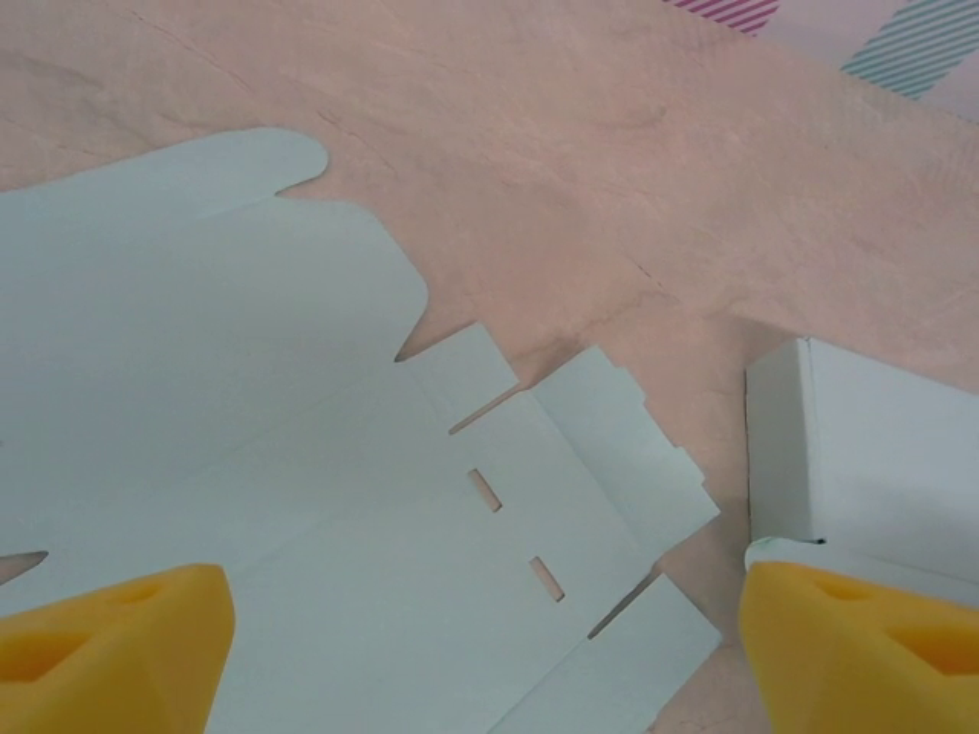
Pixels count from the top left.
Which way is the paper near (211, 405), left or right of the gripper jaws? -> Left
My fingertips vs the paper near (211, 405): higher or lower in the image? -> Lower
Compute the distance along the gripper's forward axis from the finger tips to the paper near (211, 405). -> Around 5.5 in
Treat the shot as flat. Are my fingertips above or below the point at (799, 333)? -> Below
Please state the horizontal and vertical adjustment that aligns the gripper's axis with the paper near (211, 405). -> Left by 4.2 in, down by 1.8 in
